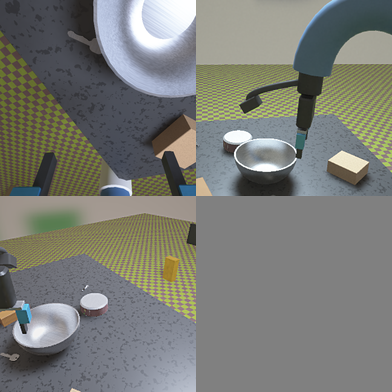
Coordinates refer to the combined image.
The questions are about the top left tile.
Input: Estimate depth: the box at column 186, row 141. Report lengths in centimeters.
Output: 23.6 centimeters.
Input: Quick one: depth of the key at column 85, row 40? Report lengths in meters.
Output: 0.199 meters.
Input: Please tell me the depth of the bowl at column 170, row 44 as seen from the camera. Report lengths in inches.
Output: 7.2 inches.
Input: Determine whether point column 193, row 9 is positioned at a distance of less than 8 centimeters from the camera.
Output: No.
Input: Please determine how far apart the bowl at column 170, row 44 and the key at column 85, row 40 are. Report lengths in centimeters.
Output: 10.8 centimeters.
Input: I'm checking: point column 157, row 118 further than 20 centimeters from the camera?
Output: Yes.
